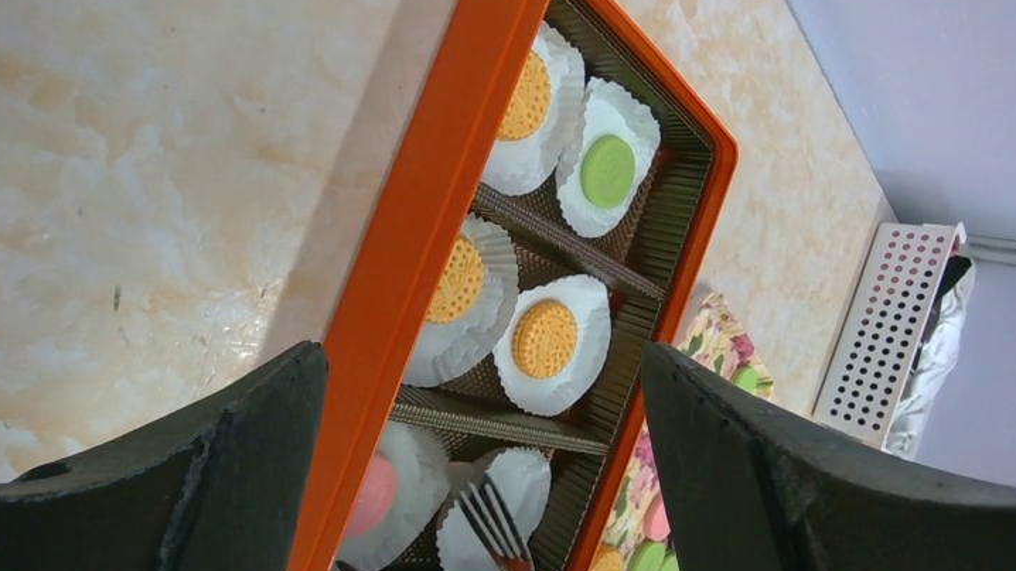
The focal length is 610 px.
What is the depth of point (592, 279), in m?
0.382
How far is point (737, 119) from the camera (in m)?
0.497
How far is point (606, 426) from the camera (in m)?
0.392
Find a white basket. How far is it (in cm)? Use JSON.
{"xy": [910, 246], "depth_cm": 74.2}
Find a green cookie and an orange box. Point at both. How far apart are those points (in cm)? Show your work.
Green cookie: pixel (610, 167), depth ≈ 38.3 cm
Orange box: pixel (447, 118), depth ≈ 27.4 cm
Difference in the image plane ≈ 9.6 cm
Depth difference = 38.3 − 27.4 = 10.9 cm
Straight-line distance = √(difference in the image plane² + depth difference²) = √(9.6² + 10.9²) = 14.5 cm
